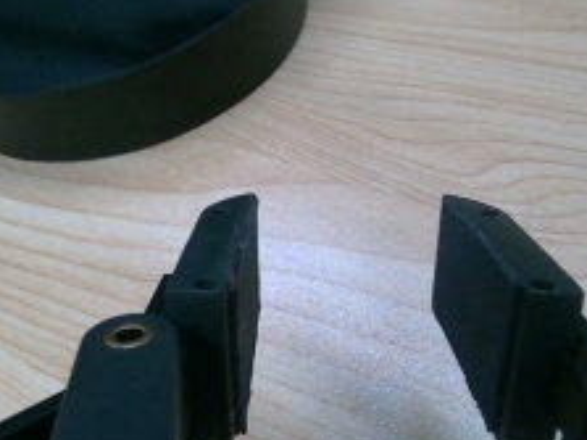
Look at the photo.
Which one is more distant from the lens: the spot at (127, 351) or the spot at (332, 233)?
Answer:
the spot at (332, 233)
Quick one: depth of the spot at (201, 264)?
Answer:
~8.0 cm
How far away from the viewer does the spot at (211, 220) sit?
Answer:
~9.5 cm
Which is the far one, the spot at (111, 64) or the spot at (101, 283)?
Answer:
the spot at (111, 64)
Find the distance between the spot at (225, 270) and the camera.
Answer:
~7.8 cm
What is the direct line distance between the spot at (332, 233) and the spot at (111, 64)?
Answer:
~11.8 cm
